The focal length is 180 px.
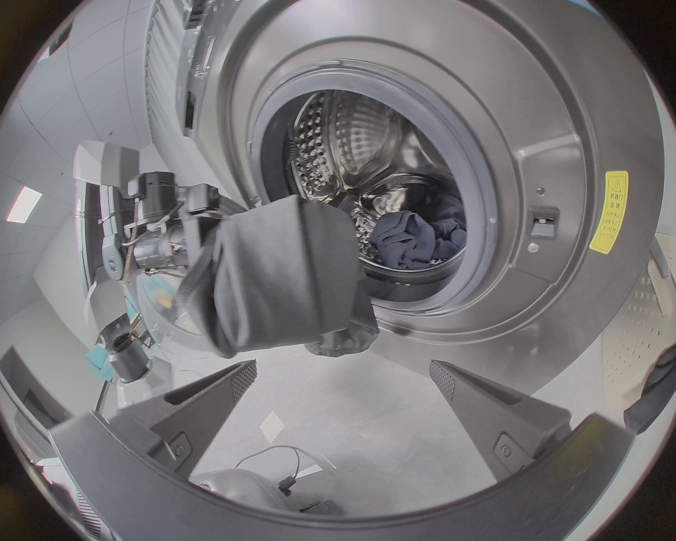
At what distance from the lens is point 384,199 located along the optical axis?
505 mm

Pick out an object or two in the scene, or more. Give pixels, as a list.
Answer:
- cable [287,484]

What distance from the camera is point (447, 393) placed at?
7.3 centimetres

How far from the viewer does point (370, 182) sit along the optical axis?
472 millimetres

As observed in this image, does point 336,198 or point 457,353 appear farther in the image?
point 336,198

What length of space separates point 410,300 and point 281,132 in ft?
0.949

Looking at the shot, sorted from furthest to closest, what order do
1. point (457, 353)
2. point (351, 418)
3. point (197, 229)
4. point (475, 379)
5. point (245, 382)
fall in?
point (351, 418) → point (457, 353) → point (197, 229) → point (245, 382) → point (475, 379)

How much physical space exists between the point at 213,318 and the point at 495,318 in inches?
10.57

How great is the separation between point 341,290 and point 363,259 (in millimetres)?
230

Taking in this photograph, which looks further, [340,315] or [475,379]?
[340,315]

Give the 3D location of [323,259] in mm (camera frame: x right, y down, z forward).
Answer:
(-12, -9, 148)

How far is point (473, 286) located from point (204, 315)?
0.760 ft

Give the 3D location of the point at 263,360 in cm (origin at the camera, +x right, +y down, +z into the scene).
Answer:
(-33.1, 40.3, 72.8)

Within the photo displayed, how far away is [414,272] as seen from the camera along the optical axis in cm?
30.0

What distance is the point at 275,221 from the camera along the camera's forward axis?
144 mm

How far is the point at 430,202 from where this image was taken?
1.513 ft

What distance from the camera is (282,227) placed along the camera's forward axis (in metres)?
0.141

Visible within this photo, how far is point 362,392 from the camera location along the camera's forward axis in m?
0.466
